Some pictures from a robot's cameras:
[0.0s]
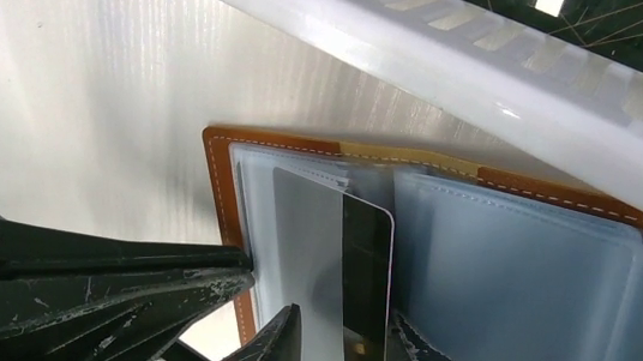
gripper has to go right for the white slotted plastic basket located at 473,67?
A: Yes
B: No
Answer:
A: Yes
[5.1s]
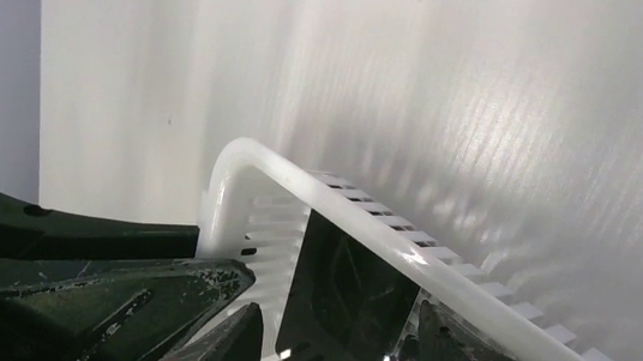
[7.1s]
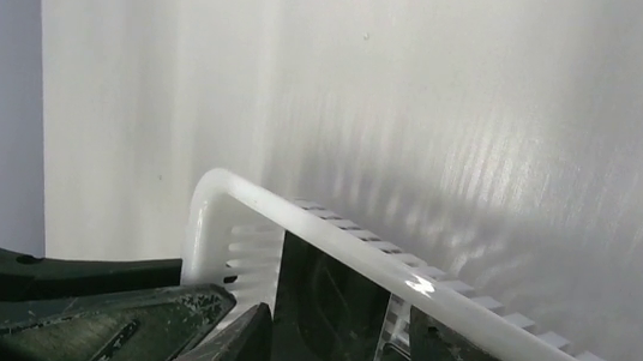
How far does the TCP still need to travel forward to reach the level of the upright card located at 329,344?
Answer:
0.011 m.
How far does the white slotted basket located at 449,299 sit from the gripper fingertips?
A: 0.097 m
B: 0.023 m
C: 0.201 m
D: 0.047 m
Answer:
D: 0.047 m
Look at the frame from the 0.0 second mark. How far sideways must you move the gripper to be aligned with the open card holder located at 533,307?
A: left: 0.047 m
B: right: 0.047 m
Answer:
B: right: 0.047 m
